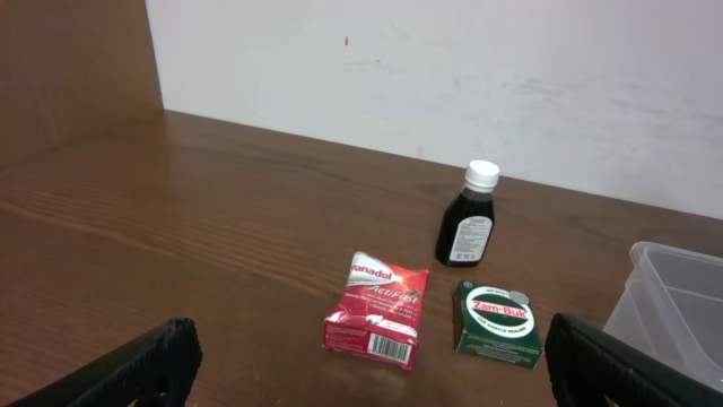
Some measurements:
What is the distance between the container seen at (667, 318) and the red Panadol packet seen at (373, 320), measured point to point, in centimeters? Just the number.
18.2
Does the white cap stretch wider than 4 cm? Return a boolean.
false
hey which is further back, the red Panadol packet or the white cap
white cap
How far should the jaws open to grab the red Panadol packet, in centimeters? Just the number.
6.1
